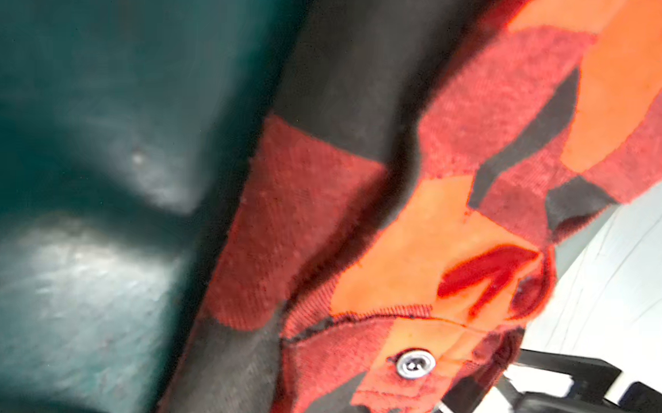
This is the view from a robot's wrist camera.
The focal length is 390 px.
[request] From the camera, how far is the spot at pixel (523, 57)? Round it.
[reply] 7 cm
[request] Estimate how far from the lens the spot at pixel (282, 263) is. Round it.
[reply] 7 cm
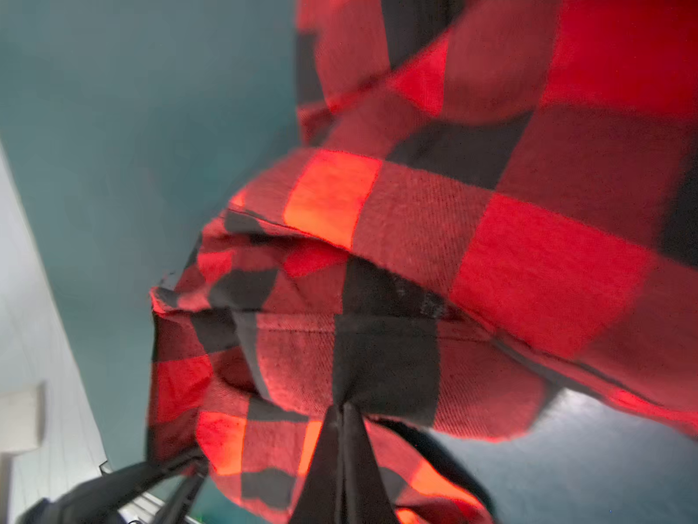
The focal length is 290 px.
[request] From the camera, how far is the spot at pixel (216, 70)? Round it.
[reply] 21 cm
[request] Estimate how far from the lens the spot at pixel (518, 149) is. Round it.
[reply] 11 cm
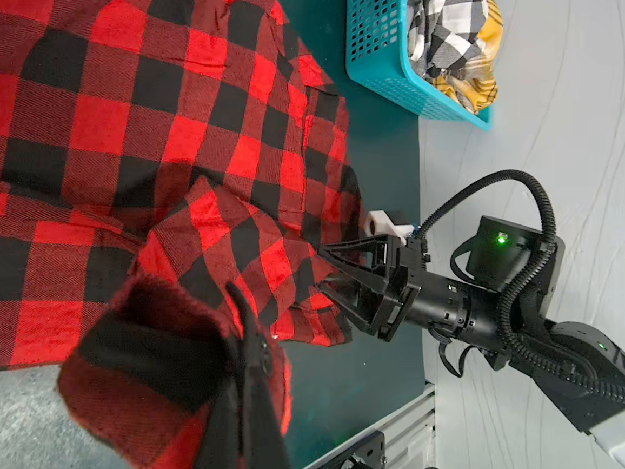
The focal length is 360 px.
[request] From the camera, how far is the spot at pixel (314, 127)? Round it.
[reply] 45 cm
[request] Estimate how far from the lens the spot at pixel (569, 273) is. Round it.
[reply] 64 cm
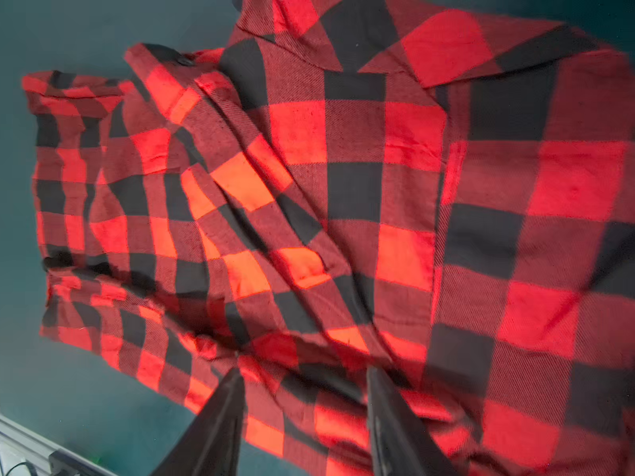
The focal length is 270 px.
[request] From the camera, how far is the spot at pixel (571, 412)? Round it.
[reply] 18 cm
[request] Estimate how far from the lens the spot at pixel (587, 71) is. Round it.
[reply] 16 cm
